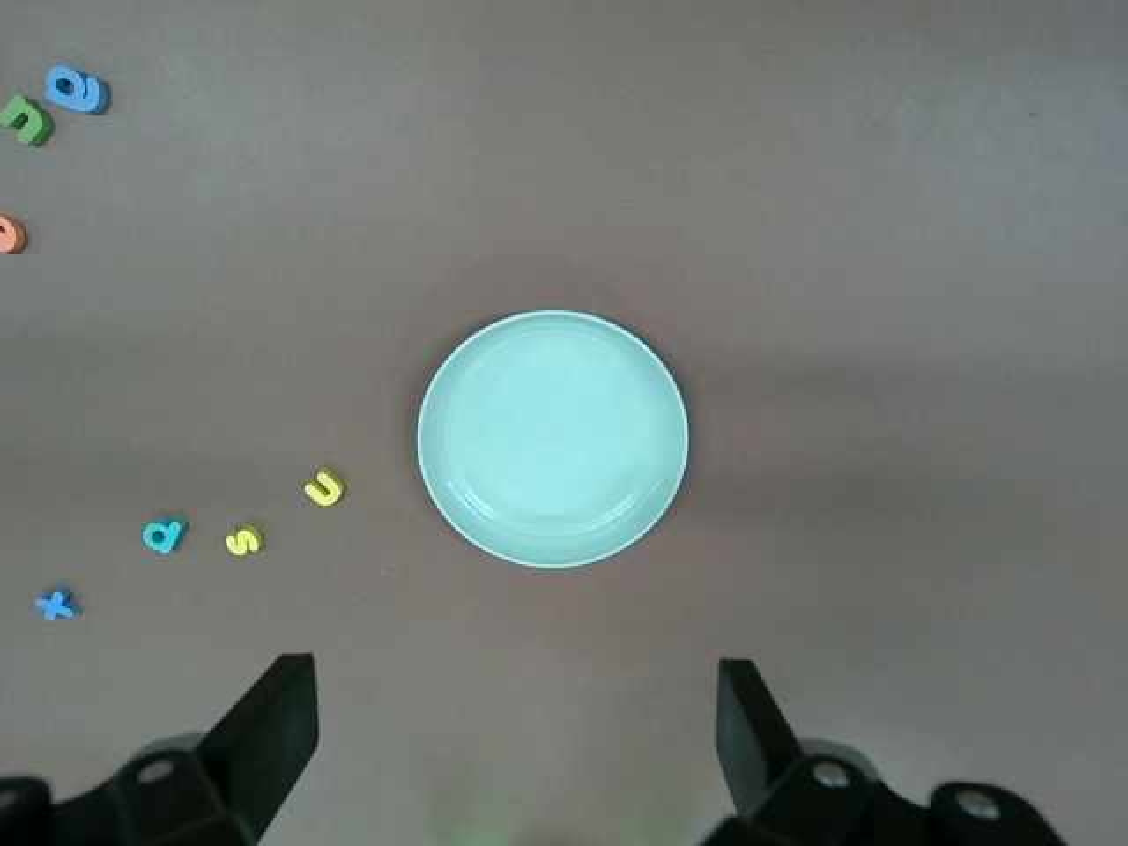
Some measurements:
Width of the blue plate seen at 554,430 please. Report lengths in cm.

19.5 centimeters

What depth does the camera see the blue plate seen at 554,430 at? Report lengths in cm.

51.7 centimeters

